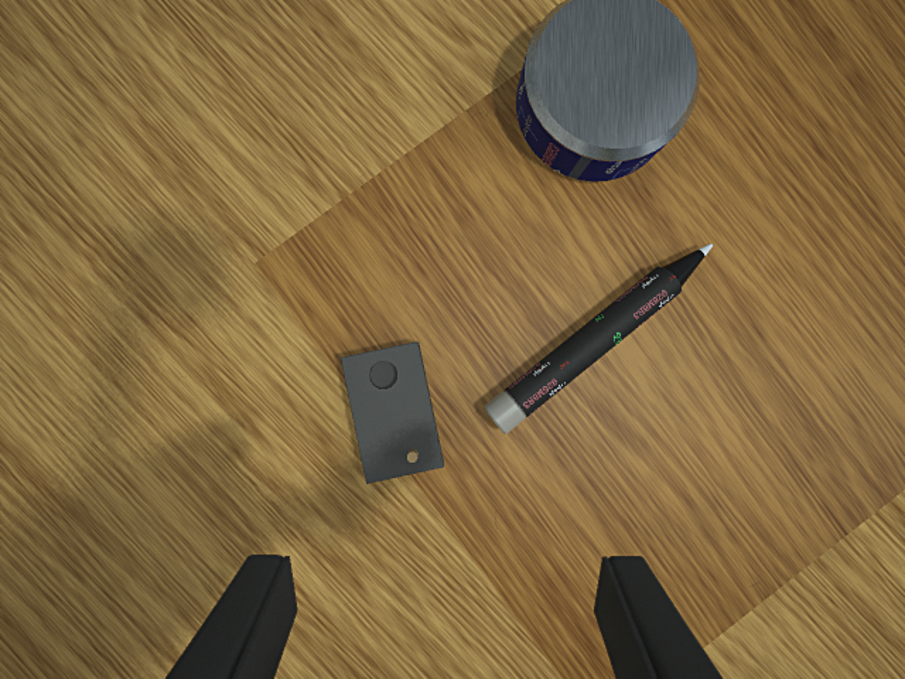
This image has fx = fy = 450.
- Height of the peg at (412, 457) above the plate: 7 mm
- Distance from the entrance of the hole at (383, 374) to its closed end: 5 mm
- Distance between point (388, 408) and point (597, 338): 110 mm
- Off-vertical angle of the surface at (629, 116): 90 deg
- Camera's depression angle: 88 deg
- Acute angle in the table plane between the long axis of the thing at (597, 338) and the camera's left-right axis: 39 deg
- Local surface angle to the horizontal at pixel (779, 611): 0 deg
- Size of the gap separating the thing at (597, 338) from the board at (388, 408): 26 mm
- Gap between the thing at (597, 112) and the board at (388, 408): 117 mm
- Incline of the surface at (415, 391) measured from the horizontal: 0 deg
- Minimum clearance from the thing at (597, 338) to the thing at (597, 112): 51 mm
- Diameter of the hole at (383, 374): 14 mm
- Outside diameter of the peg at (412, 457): 5 mm
